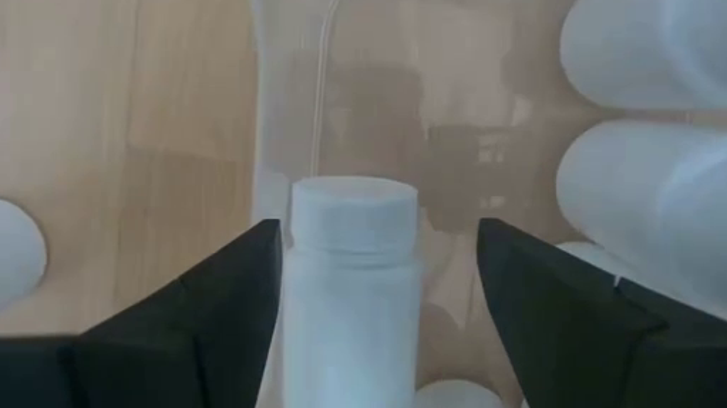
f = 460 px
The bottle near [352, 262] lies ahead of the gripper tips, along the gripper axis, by 1 cm.
